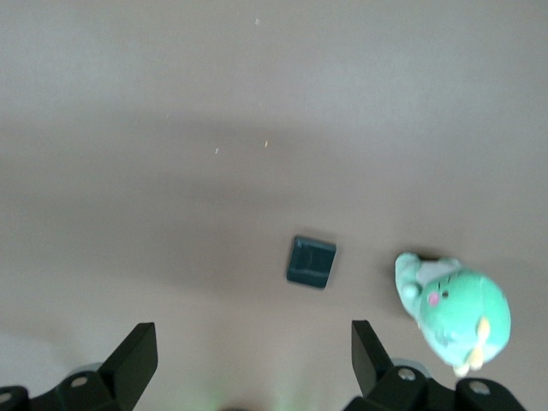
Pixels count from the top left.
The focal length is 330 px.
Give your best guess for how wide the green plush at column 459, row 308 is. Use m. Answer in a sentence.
For the green plush at column 459, row 308, the width is 0.108m.

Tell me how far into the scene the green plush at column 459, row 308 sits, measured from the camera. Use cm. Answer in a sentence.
The green plush at column 459, row 308 has a depth from the camera of 39.4cm.

